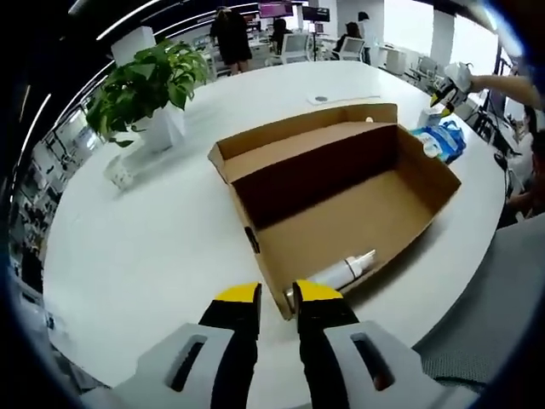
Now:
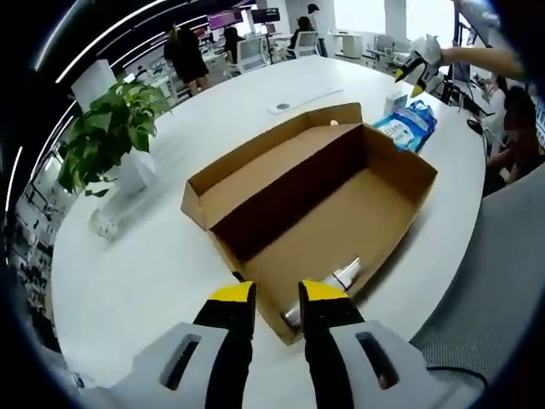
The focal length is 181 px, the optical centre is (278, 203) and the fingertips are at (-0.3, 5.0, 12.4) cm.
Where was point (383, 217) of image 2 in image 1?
[401, 219]
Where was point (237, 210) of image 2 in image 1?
[262, 171]
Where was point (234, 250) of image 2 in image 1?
[250, 214]
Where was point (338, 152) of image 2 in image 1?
[369, 145]
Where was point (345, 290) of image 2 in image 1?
[354, 279]
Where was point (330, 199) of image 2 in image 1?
[352, 191]
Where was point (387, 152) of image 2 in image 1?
[416, 155]
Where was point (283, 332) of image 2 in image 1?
[285, 303]
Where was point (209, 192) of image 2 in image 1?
[235, 159]
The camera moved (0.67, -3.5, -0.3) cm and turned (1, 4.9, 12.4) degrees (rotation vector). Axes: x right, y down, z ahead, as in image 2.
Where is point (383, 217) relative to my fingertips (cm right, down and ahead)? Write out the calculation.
Match in image 1: (401, 219)
Lens distortion: too large to triangulate
Depth ≈ 25.9 cm
Right of the camera ≈ 17.2 cm
Down from the camera ≈ 2.3 cm
From the fingertips = (right, down, depth) - fingertips = (17.2, 2.3, 25.9) - (-0.3, 5.0, 12.4) = (17.5, -2.7, 13.5) cm
Between the fingers? no
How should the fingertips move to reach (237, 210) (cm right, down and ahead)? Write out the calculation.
Match in image 1: (262, 171)
Lens distortion: small
Without the rotation = (262, 171) rotated by (-1, -4.9, -12.4) degrees = (240, 180)
Shift in y = 180 - 210 = -30 px
Pixels from centre = 180 - 203 = -23 px
Depth = (focal length × move down - pixels from centre × move ahead) / shift = (181 × (-3.5) - (-23) × (-0.3)) / (-30) = (-633.5 - 6.9) / (-30) = -640.4 / (-30) = 21.3 cm
Right of the camera ≈ -5.0 cm
Down from the camera ≈ 0.8 cm
From the fingertips = (right, down, depth) - fingertips = (-5.0, 0.8, 21.3) - (-0.3, 5.0, 12.4) = (-4.7, -4.2, 8.9) cm
Between the fingers? no
